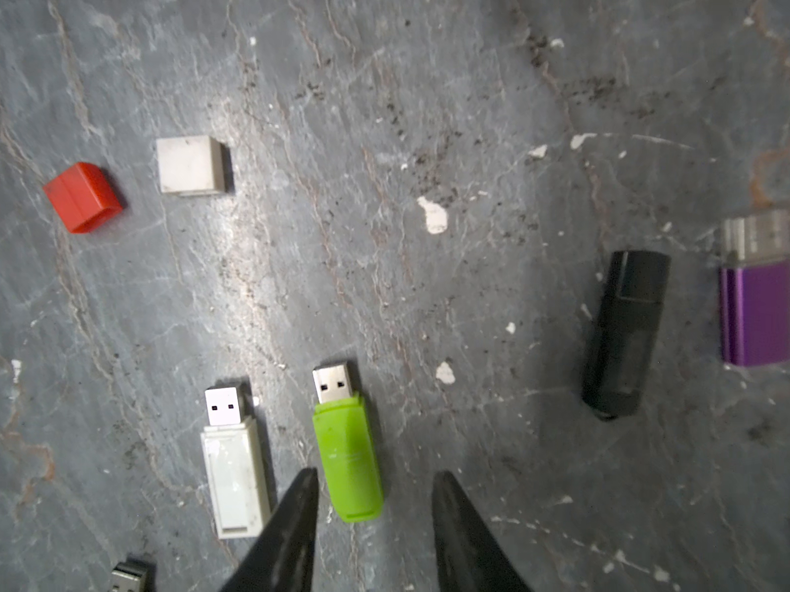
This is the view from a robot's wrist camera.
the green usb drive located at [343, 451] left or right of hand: left
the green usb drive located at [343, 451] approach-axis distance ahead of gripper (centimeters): 1.9
